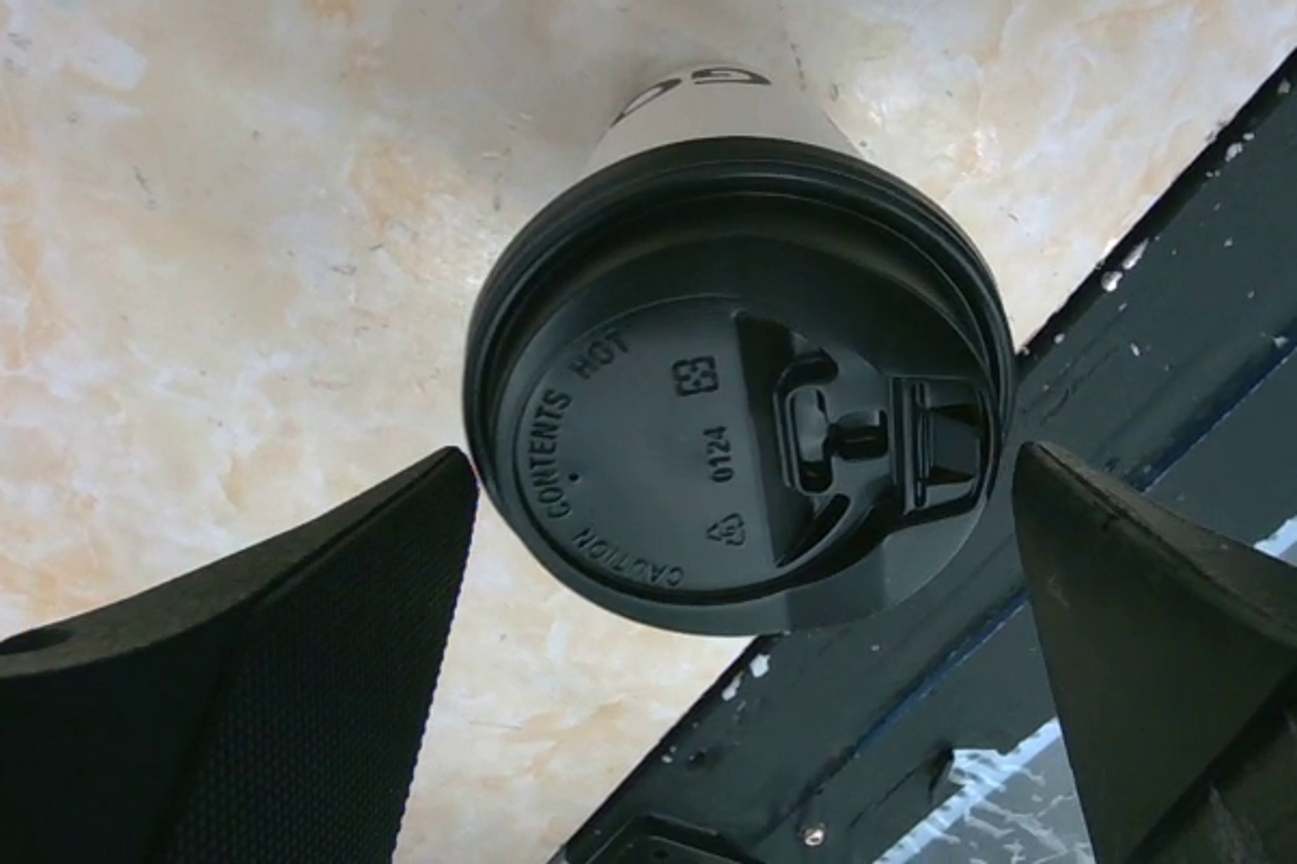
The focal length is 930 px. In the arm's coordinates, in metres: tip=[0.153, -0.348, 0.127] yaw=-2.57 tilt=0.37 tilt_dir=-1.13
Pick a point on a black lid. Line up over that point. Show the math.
Black lid: at (737, 388)
Spot straight below the gripper: (743, 467)
Gap right in the picture ≈ -0.001 m
Gap up in the picture ≈ 0.019 m
Picture right, in the arm's axes = (cos(yaw), sin(yaw)) = (cos(-2.57), sin(-2.57)) = (-0.841, -0.541)
Picture up, in the arm's axes = (-sin(yaw), cos(yaw)) = (0.541, -0.841)
Move = gap right * picture right + gap up * picture up = -0.001 * (-0.841, -0.541) + 0.019 * (0.541, -0.841) = (0.011, -0.015) m
Goal = tip + move = (0.153, -0.348) + (0.011, -0.015) = (0.164, -0.363) m
Length of the move = sqrt(0.011^2 + (-0.015)^2) = 0.019 m
Lined up to begin with (within 0.02 m)? 0.019 < 0.02, so yes
